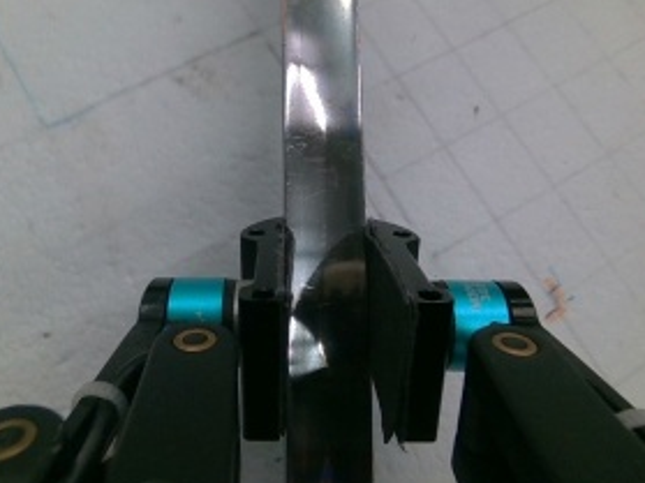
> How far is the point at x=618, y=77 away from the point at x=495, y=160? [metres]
It's about 0.049 m.
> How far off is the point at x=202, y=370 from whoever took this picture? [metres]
It's about 0.064 m away.
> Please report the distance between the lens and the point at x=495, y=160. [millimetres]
About 140 mm from the camera.
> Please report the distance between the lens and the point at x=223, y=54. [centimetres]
13.7 cm or so.
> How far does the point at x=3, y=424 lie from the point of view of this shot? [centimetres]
Around 5.5 cm.
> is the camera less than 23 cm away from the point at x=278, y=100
Yes.
